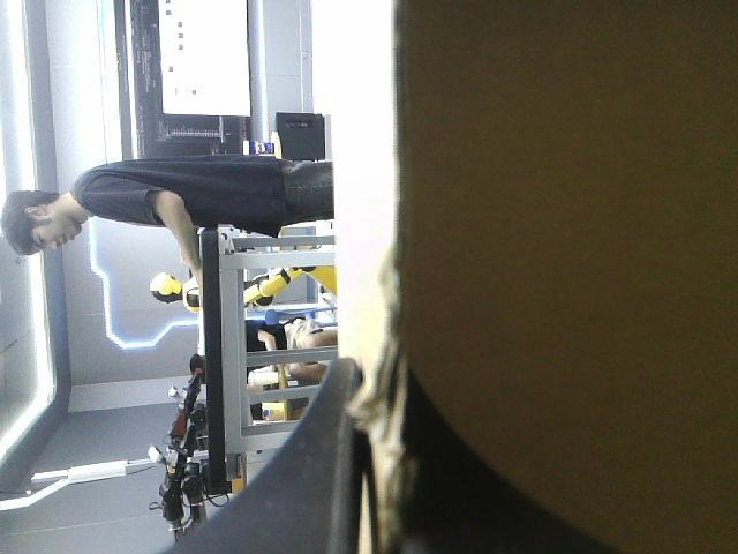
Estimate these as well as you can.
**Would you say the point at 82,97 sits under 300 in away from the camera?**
Yes.

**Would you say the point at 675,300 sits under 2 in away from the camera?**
No.

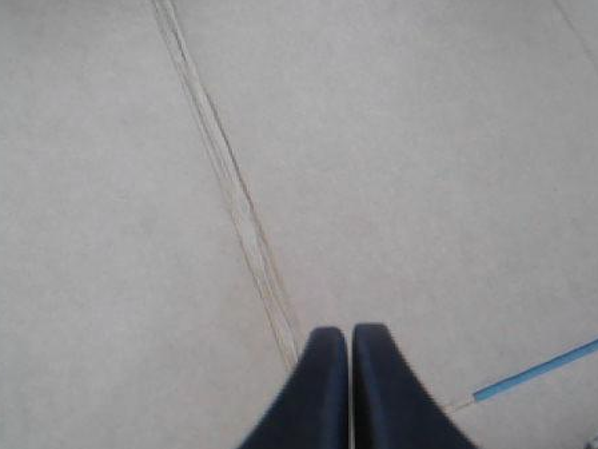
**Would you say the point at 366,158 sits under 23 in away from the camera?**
Yes.

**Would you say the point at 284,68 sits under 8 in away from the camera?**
No.

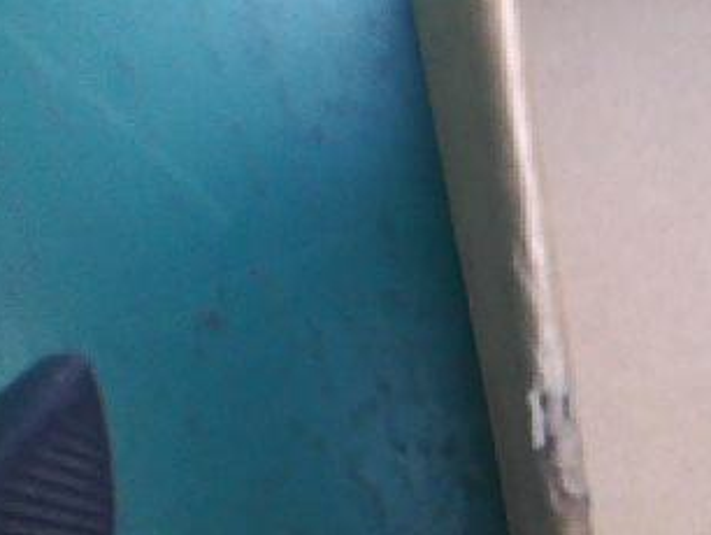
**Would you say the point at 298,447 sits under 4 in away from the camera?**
No.

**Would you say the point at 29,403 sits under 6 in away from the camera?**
Yes.

